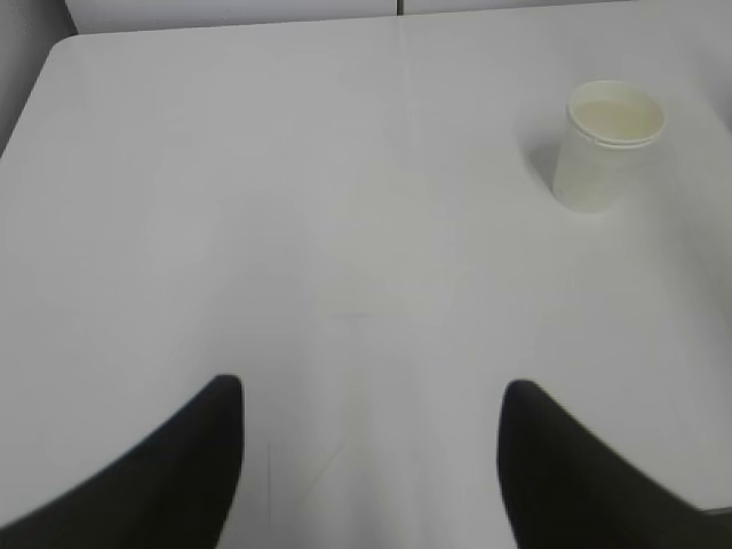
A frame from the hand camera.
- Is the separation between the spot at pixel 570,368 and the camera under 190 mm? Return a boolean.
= false
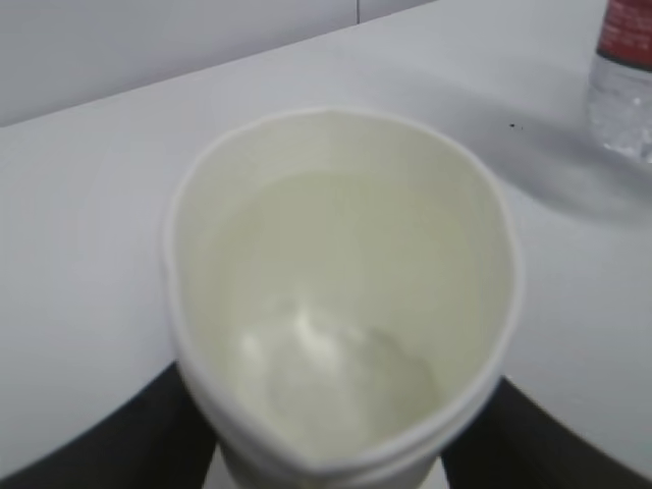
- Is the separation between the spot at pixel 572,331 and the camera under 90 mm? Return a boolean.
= false
